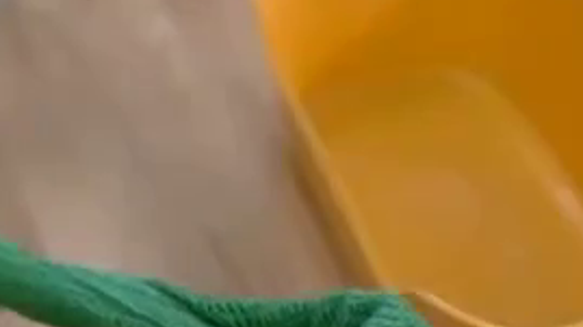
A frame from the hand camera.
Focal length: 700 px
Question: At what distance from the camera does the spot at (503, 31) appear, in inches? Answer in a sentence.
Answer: The spot at (503, 31) is at a depth of 18.4 in.

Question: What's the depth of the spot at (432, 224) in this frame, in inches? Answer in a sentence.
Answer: From the viewpoint of this photo, the spot at (432, 224) is 16.5 in away.

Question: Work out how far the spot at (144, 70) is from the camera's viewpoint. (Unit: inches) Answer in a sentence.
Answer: The estimated depth of the spot at (144, 70) from the camera is 20.1 in.

